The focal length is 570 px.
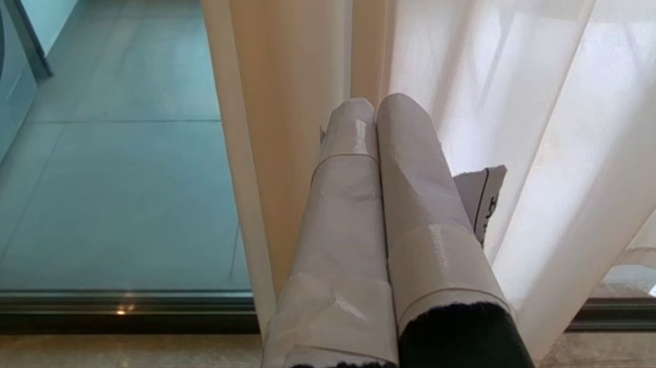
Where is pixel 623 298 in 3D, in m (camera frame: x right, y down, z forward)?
(0.702, 0.271, 1.366)

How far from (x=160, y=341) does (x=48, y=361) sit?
22.6 cm

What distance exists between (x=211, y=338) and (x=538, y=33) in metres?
0.94

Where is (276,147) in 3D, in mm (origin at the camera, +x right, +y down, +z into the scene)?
(-52, -36, 559)

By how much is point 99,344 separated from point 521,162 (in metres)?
0.95

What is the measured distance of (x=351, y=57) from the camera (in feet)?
1.64

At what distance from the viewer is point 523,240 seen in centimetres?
96.5

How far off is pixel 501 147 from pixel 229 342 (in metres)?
0.76

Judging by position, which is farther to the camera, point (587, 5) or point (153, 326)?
point (153, 326)

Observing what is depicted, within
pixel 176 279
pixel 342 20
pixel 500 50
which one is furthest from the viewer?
pixel 176 279

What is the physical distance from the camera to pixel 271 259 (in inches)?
27.67

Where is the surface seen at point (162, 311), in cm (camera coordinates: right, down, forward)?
(-35.3, 27.0, 122.0)

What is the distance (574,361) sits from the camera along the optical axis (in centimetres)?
128.7

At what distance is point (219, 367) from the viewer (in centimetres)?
122.0

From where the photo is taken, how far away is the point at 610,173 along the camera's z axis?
2.653 ft

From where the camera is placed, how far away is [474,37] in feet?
2.09

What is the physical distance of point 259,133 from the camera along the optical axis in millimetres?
537

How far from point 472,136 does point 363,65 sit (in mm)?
302

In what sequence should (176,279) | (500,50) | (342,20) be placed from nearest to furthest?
(342,20) < (500,50) < (176,279)

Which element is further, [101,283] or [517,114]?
[101,283]

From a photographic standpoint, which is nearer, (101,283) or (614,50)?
(614,50)

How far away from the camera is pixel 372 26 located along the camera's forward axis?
47.8 cm

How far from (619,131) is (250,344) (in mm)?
848
